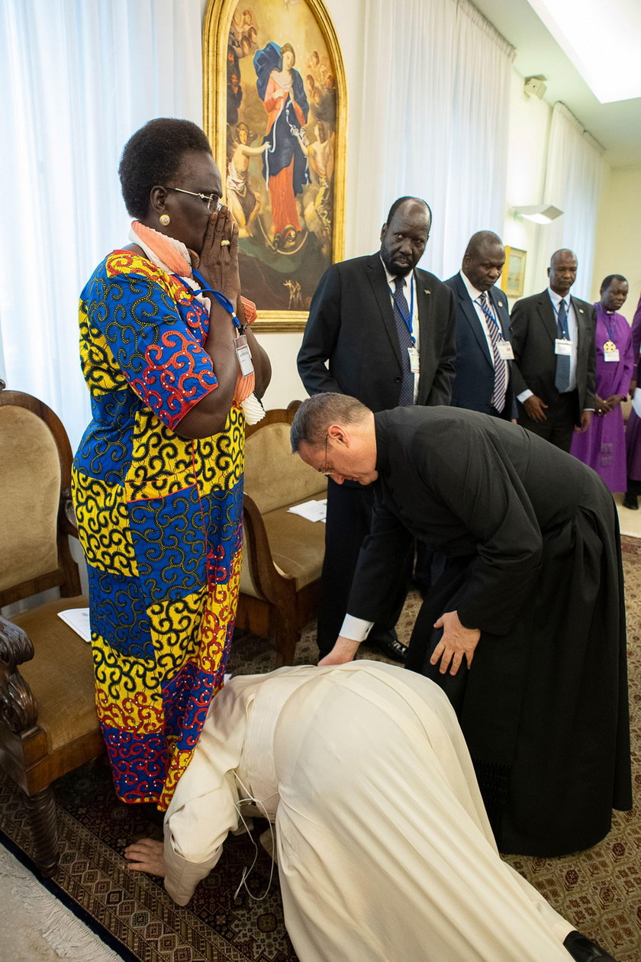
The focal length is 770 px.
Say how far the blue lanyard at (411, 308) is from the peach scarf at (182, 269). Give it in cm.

163.8 cm

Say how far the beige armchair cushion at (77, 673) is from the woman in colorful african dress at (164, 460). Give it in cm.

78.9 cm

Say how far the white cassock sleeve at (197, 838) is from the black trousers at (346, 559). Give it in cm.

137.3 cm

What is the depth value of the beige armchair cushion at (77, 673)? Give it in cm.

215.9 cm

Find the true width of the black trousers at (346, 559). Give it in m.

0.345 m

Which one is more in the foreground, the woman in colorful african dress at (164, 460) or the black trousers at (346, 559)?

The woman in colorful african dress

